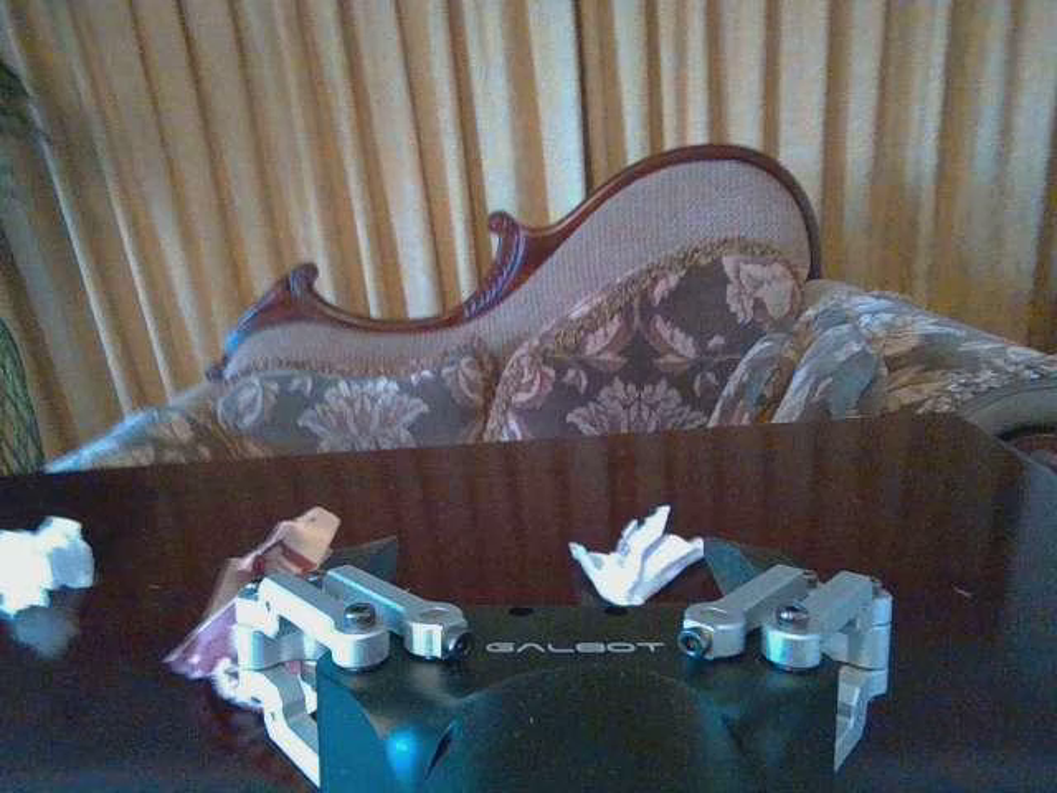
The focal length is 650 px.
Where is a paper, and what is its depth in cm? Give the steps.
Location: (648, 557)
Edges: (592, 580), (684, 540)
Size in the image = sqrt((684 - 592)**2 + (580 - 540)**2) = 100 px
Physical size ~ 5.9 cm
Distance = focal length * physical size / size in the image = 650 * 5.9 / 100 = 38.4 cm
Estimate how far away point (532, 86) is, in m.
2.079
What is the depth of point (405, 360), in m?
1.696
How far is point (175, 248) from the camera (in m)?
2.341
